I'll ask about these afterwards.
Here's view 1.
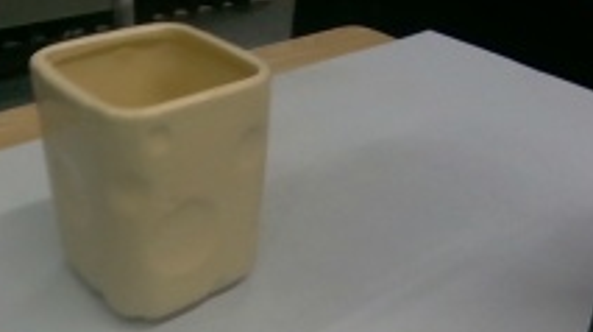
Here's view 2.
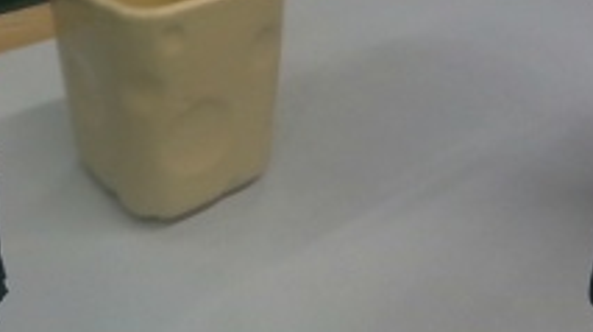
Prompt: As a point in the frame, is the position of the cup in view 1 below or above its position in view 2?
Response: below

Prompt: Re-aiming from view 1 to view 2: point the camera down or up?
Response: down

